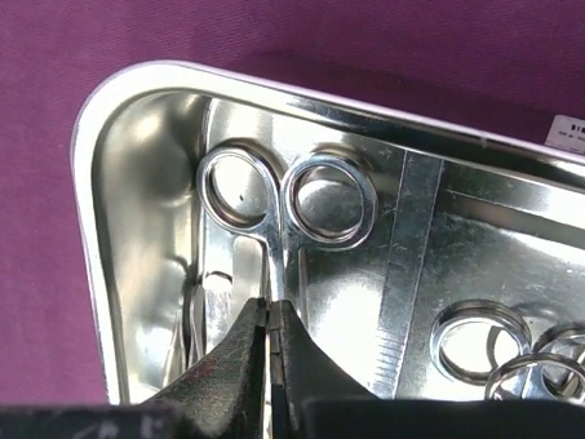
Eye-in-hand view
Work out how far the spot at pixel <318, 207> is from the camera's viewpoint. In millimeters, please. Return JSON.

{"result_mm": 141}

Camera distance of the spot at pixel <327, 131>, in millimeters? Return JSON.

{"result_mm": 129}

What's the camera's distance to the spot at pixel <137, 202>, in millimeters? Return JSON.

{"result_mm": 124}

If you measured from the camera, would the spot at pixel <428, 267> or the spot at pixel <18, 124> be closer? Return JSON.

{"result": "spot at pixel <428, 267>"}

